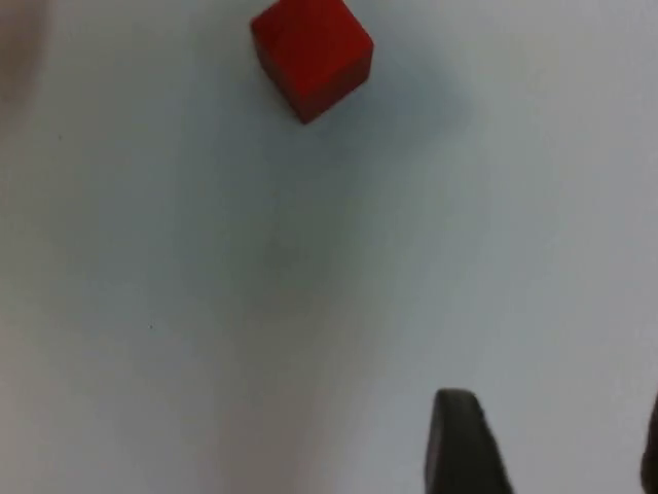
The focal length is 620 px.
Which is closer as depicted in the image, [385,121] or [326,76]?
[326,76]

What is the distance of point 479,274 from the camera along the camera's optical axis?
1.247 ft

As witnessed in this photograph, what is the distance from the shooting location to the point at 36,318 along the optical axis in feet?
1.248

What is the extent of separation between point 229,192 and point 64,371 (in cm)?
14.5

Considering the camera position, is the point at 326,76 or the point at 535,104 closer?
the point at 326,76

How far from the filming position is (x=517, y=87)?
393 mm

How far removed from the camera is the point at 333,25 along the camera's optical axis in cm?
34.5

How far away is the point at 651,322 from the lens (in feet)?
1.232

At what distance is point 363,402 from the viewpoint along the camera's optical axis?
0.373 metres

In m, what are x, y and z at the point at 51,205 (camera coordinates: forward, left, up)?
(0.388, 0.169, 0.037)

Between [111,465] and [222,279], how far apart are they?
126 mm

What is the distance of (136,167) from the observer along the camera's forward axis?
390mm

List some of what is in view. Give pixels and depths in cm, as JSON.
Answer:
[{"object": "cube", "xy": [311, 57], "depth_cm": 34.4}]

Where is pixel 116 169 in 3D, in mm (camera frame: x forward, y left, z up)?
(390, 131, 59)

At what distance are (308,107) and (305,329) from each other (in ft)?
0.431

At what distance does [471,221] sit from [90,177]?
0.236 meters

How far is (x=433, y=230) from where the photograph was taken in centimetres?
38.3
